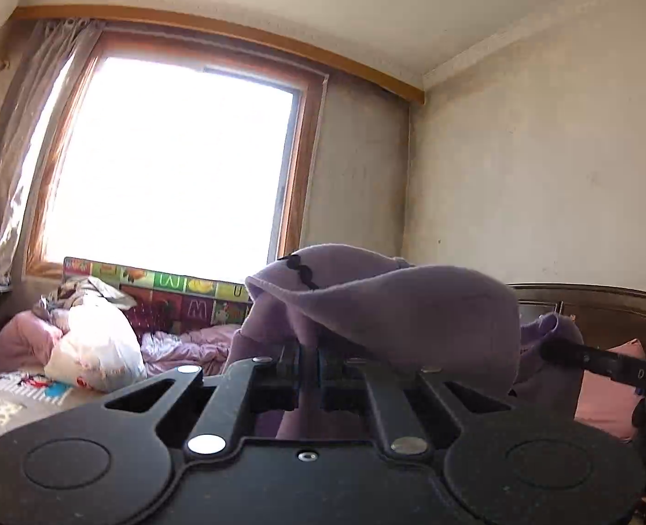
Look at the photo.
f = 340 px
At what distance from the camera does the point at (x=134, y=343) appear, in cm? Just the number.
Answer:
107.8
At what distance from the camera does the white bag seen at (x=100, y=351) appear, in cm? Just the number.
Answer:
93.5
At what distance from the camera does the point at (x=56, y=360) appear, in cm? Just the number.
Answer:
86.4
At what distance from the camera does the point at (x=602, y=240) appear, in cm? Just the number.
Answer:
99.8
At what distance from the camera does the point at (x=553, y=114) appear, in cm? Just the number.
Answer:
121.8
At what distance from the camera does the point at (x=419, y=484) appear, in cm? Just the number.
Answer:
5.0
